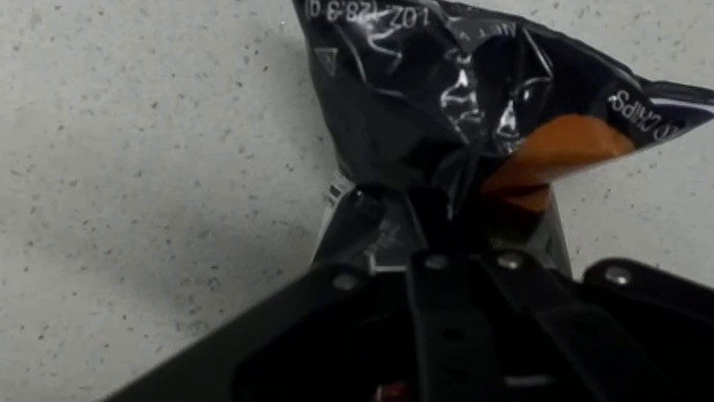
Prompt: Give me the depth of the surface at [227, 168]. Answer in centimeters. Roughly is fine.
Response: 27 centimeters.

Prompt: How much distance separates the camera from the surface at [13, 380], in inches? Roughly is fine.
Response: 11 inches.

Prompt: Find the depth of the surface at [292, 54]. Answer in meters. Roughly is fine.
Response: 0.26 meters.

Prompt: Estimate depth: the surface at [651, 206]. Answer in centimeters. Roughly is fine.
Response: 31 centimeters.

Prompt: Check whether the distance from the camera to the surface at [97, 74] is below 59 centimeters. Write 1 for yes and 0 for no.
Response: 1

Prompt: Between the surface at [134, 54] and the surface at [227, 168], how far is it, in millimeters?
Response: 58 millimeters.

